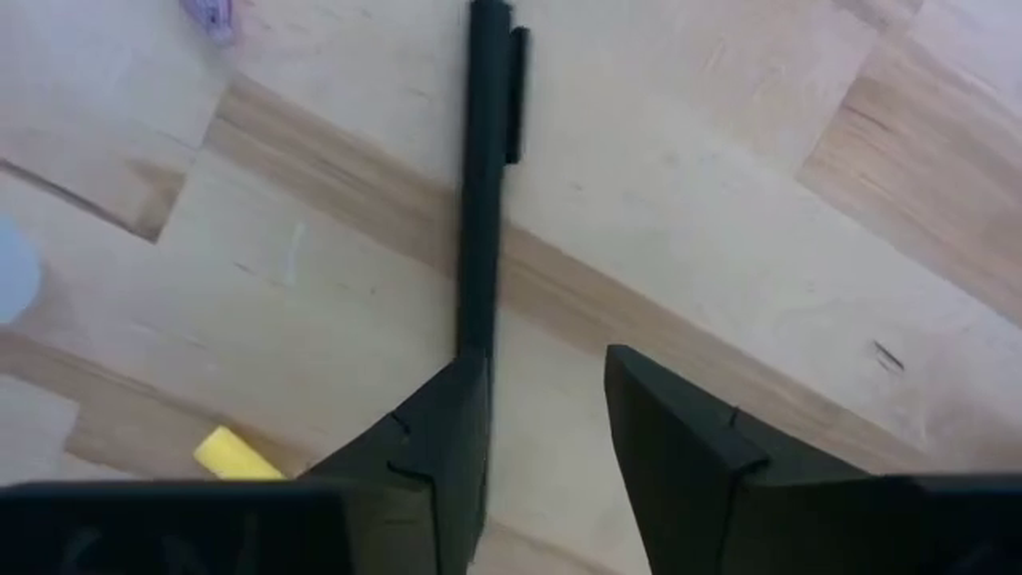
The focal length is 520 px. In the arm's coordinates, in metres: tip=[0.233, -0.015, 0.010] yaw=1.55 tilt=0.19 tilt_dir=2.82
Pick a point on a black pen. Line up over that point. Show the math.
Black pen: at (475, 326)
Where the gripper would land: (543, 342)
Gap right in the picture: about -0.018 m
Gap up in the picture: about 0.006 m
Picture right, in the arm's axes = (cos(yaw), sin(yaw)) = (cos(1.55), sin(1.55)) = (0.021, 1.000)
Picture up, in the arm's axes = (-sin(yaw), cos(yaw)) = (-1.000, 0.021)
Move = gap right * picture right + gap up * picture up = -0.018 * (0.021, 1.000) + 0.006 * (-1.000, 0.021) = (-0.006, -0.018) m
New position = tip + move = (0.233, -0.015) + (-0.006, -0.018) = (0.227, -0.033) m
Distance to move = sqrt((-0.006)^2 + (-0.018)^2) = 0.019 m
Already lined up (within 0.02 m)? 0.019 < 0.02, so yes
